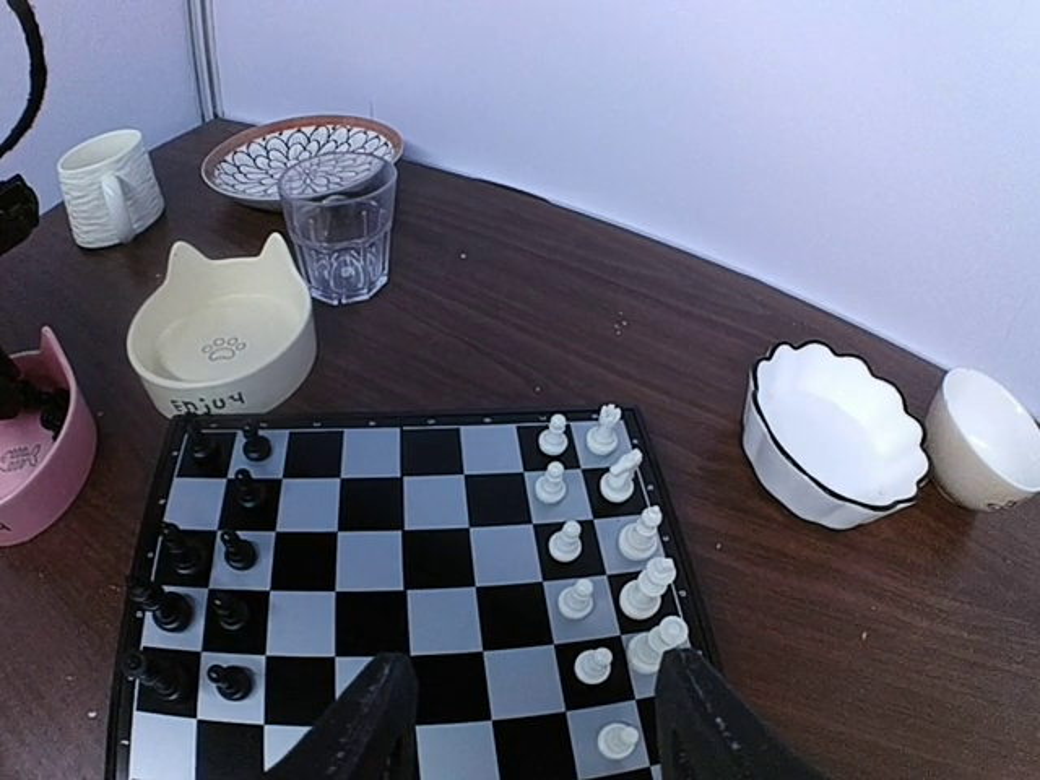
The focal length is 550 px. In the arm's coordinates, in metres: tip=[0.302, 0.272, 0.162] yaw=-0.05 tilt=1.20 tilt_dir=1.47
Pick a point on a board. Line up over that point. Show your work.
Board: pixel (407, 553)
Spot straight below the gripper: (501, 757)
Offset right in the image ≈ -0.046 m
Offset up in the image ≈ 0.093 m
Image right, in the arm's axes = (cos(yaw), sin(yaw)) = (cos(-0.05), sin(-0.05)) = (0.999, -0.050)
Image up, in the arm's axes = (-sin(yaw), cos(yaw)) = (0.050, 0.999)
Move = offset right · image right + offset up · image up = -0.046 · (0.999, -0.050) + 0.093 · (0.050, 0.999) = (-0.041, 0.095) m
Target = tip + move = (0.302, 0.272) + (-0.041, 0.095) = (0.261, 0.367) m
Length of the move = √((-0.041)² + 0.095²) = 0.103 m
Lined up before the move (within 0.02 m)? 0.103 ≥ 0.02, so no
